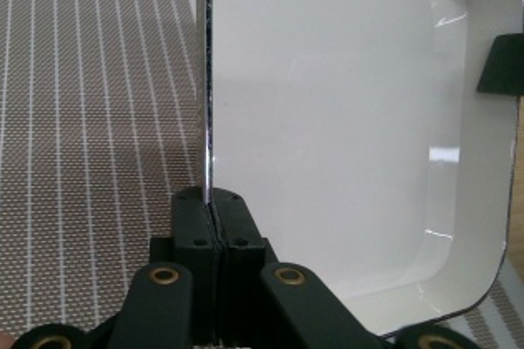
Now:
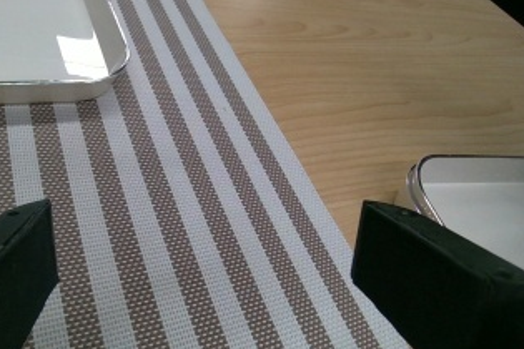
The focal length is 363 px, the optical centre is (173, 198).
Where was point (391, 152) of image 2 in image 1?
out of view
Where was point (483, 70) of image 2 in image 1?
out of view
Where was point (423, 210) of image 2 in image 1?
out of view
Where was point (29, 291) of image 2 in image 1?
on the gripper
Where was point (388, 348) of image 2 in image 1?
out of view
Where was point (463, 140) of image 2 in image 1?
out of view
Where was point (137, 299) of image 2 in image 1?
out of view
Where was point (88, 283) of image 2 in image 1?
out of view
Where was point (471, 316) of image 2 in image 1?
on the gripper
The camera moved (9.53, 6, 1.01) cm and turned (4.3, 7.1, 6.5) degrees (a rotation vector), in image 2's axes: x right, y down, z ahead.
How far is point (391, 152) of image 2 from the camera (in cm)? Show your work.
Match in image 1: out of view, so can't triangulate
Estimated depth ≈ 23.7 cm
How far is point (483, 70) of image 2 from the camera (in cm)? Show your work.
Match in image 1: out of view, so can't triangulate
Estimated depth ≈ 35.2 cm
